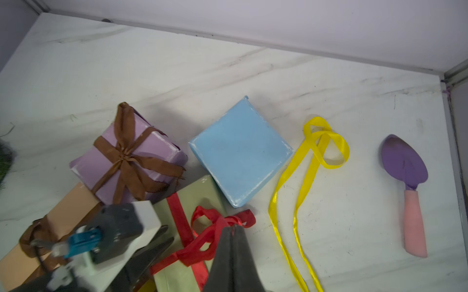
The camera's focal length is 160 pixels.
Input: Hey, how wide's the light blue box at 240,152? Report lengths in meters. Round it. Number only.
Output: 0.13
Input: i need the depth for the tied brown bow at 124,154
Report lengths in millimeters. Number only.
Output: 274
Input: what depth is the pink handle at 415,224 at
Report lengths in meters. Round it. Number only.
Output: 0.28
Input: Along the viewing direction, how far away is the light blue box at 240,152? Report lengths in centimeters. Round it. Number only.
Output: 28
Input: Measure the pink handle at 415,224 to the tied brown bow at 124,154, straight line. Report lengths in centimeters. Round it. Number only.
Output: 51
